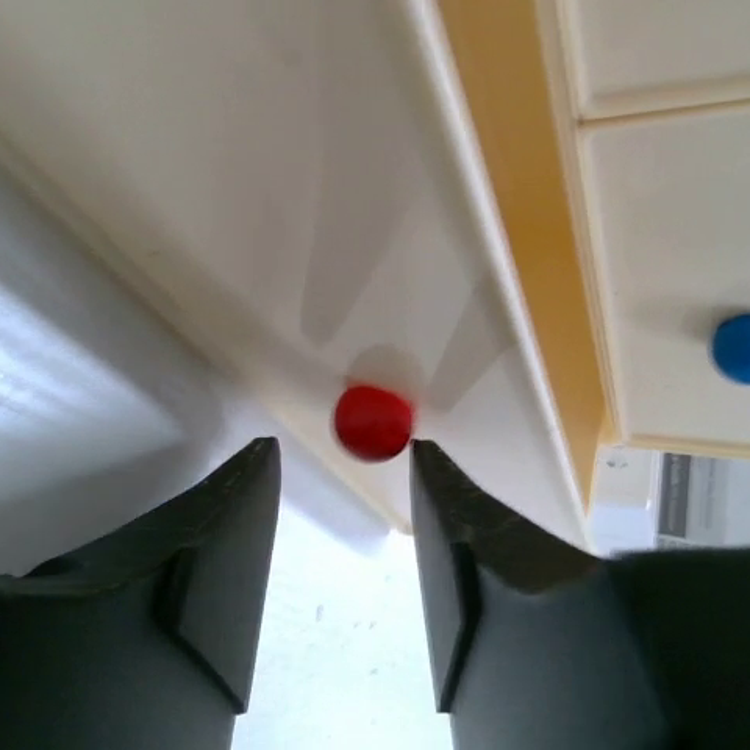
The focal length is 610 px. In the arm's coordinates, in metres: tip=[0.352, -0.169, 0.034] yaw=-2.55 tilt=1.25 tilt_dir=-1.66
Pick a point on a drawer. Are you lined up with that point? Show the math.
Drawer: pixel (725, 214)
Going straight down, the gripper lands at: (339, 450)
Error right in the picture ≈ 0.019 m
Error up in the picture ≈ 0.052 m
Picture right, in the arm's axes = (cos(yaw), sin(yaw)) = (cos(-2.55), sin(-2.55)) = (-0.830, -0.558)
Picture up, in the arm's axes = (-sin(yaw), cos(yaw)) = (0.558, -0.830)
Move = error right × picture right + error up × picture up = 0.019 × (-0.830, -0.558) + 0.052 × (0.558, -0.830) = (0.013, -0.054) m
Goal = tip + move = (0.352, -0.169) + (0.013, -0.054) = (0.365, -0.223) m
Distance to move = √(0.013² + (-0.054)²) = 0.056 m
Lined up (within 0.02 m)? 0.056 ≥ 0.02, so no
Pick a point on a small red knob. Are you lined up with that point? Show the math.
Small red knob: pixel (375, 421)
Going straight down, the gripper lands at: (339, 450)
Error right in the picture ≈ -0.008 m (measured parallel to the ground, though from here the point appears right of the landing spot)
Error up in the picture ≈ 0.009 m
Picture right, in the arm's axes = (cos(yaw), sin(yaw)) = (cos(-2.55), sin(-2.55)) = (-0.830, -0.558)
Picture up, in the arm's axes = (-sin(yaw), cos(yaw)) = (0.558, -0.830)
Move = error right × picture right + error up × picture up = -0.008 × (-0.830, -0.558) + 0.009 × (0.558, -0.830) = (0.012, -0.003) m
Goal = tip + move = (0.352, -0.169) + (0.012, -0.003) = (0.364, -0.172) m
Distance to move = √(0.012² + (-0.003)²) = 0.012 m
Lined up (within 0.02 m)? 0.012 < 0.02, so yes
